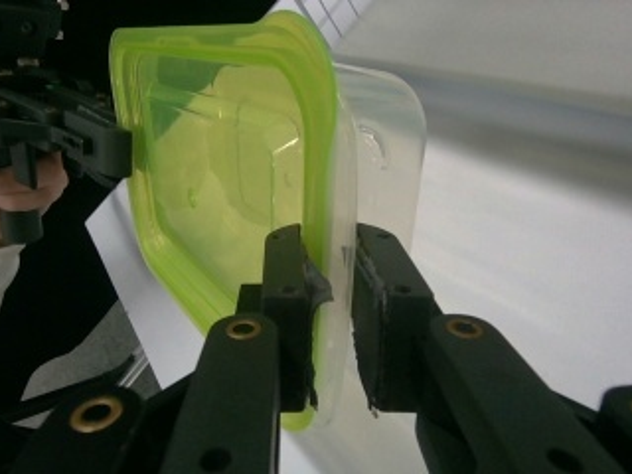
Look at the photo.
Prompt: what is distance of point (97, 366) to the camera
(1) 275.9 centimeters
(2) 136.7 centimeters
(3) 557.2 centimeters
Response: (2)

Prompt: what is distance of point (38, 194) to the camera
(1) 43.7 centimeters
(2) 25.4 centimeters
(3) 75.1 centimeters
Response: (2)

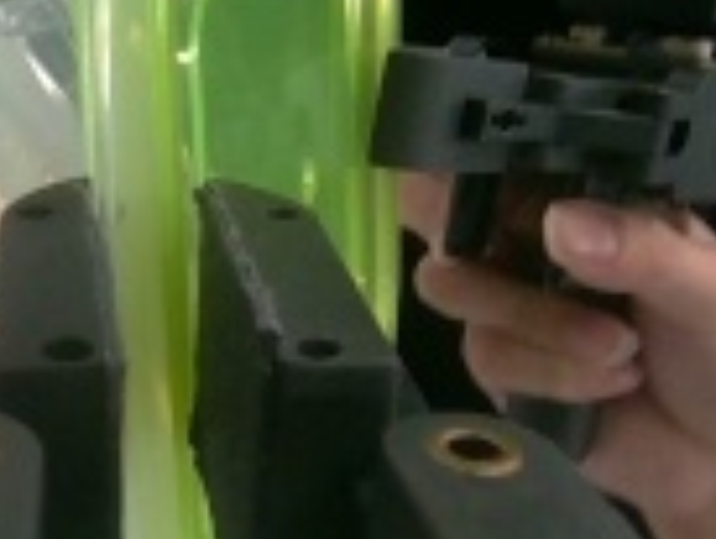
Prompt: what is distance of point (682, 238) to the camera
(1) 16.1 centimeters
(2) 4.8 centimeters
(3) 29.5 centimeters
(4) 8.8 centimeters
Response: (3)

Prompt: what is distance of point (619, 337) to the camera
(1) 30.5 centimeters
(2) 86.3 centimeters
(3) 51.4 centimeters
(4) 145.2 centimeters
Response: (1)

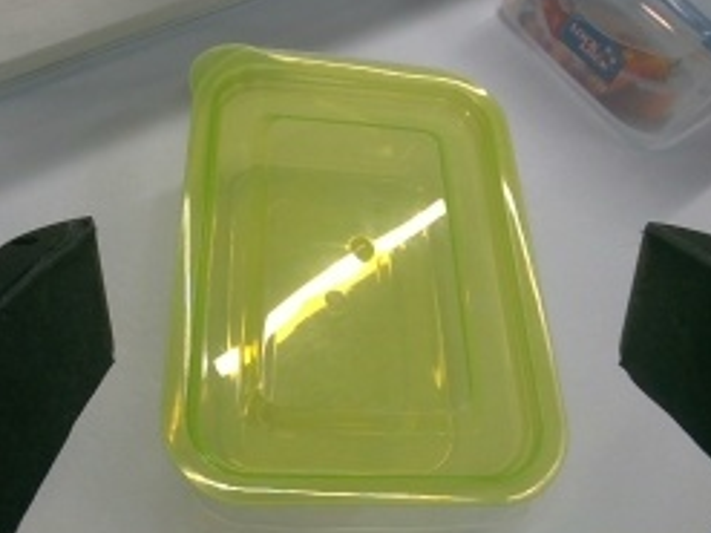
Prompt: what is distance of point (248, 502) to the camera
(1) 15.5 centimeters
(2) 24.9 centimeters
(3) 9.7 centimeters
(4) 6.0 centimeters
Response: (1)

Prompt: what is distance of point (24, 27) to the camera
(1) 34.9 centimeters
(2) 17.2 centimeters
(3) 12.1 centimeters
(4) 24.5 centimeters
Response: (4)

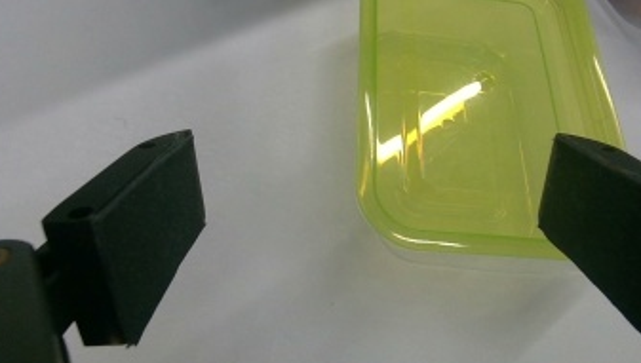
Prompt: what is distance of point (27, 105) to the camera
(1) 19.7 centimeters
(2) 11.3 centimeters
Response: (1)

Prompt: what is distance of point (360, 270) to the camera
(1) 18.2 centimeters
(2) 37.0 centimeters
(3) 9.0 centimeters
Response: (1)

